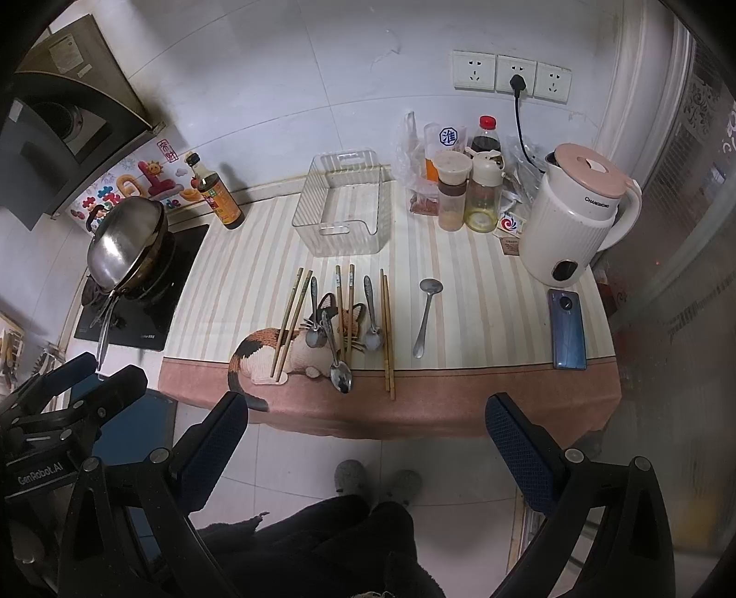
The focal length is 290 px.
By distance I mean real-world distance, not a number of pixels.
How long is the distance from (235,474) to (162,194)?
1.171 metres

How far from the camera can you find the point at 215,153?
0.597m

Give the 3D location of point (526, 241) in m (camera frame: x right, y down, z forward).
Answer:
(0.300, -0.111, 0.479)

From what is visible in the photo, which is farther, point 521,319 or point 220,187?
point 220,187

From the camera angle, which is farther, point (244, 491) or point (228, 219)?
point (244, 491)

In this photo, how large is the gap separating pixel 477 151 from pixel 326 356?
469 mm

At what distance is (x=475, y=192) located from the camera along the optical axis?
1.590 ft

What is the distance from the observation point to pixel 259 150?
1.986ft

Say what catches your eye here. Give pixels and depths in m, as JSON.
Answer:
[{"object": "lone spoon", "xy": [426, 318], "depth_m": 0.498}, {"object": "crossed spoons", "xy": [329, 341], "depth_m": 0.502}, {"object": "kettle", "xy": [576, 221], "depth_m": 0.330}, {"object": "phone", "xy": [568, 329], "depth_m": 0.422}, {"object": "lidded wok", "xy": [126, 239], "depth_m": 0.502}]

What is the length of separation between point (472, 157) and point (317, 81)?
0.345 meters

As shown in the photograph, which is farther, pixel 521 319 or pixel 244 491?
pixel 244 491

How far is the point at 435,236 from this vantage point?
0.577 m

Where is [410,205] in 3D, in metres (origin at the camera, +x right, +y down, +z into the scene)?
(0.096, -0.212, 0.623)

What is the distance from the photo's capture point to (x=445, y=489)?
0.881m

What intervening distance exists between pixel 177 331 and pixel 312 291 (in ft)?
1.189

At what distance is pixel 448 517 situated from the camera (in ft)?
2.696

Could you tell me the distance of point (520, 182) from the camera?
21.00 inches

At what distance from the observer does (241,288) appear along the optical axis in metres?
0.601
